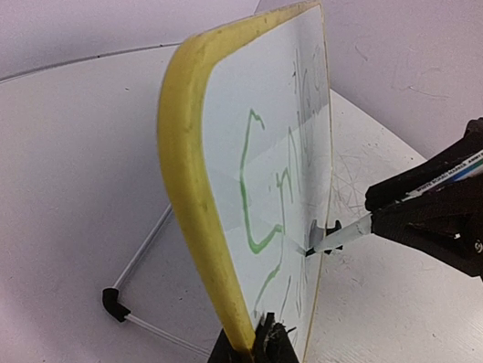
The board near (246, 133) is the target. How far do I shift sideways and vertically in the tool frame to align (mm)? 2 millimeters to the left, 66 millimeters up.
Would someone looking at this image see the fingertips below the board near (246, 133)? Yes.
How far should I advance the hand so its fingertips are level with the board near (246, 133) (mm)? 5 millimeters.
